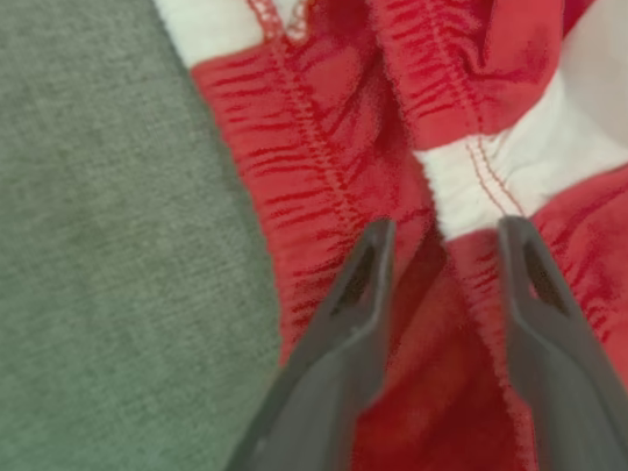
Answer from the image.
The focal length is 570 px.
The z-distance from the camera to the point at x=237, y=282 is 11.4 centimeters.
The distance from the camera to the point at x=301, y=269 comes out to 11.5 centimeters.
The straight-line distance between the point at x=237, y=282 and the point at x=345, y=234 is 2.4 centimeters.
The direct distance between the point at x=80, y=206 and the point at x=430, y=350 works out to 7.6 centimeters.
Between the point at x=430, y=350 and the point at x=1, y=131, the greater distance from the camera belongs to the point at x=430, y=350.
